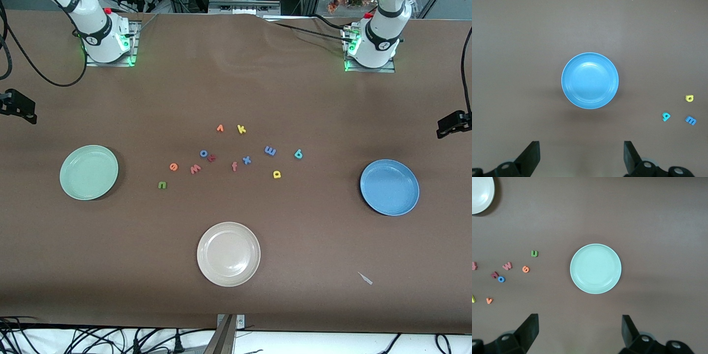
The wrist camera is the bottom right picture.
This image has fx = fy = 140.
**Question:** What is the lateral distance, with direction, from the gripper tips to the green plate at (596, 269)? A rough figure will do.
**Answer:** Right: 4 cm

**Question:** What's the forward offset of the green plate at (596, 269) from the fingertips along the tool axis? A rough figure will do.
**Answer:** 41 cm

